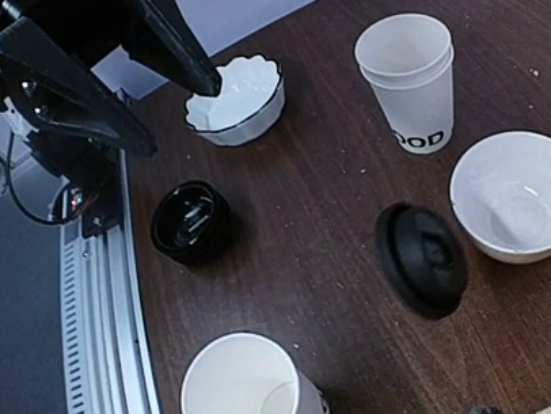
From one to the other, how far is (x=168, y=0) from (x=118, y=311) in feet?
1.353

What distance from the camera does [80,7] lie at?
0.613 ft

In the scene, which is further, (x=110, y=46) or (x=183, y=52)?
(x=110, y=46)

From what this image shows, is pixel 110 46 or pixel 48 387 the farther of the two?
pixel 48 387

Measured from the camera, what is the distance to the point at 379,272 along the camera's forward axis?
413mm

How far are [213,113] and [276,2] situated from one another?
0.919ft

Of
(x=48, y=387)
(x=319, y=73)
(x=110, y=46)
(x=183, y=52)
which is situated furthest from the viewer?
(x=319, y=73)

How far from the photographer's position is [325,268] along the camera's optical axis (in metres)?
0.439

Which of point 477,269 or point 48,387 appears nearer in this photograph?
point 477,269

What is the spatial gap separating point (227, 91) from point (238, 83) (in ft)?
0.068

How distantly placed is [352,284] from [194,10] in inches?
21.38

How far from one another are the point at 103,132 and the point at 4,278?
23.62 inches

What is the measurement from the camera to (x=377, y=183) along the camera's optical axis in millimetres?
466

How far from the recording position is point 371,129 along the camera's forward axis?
508 millimetres

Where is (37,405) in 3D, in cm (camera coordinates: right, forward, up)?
(-29.6, 48.2, -24.4)

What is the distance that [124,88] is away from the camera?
31.30 inches

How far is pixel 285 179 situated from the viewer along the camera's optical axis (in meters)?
0.518

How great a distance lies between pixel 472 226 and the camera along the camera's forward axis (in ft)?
1.133

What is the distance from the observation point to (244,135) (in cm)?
56.0

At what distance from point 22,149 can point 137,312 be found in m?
0.511

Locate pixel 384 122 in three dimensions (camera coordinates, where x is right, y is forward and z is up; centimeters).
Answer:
(12.3, 50.7, 9.5)

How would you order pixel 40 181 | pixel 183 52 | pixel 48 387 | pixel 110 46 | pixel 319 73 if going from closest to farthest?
pixel 183 52, pixel 110 46, pixel 48 387, pixel 319 73, pixel 40 181

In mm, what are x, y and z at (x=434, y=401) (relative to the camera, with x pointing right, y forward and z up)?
(126, 332, -156)
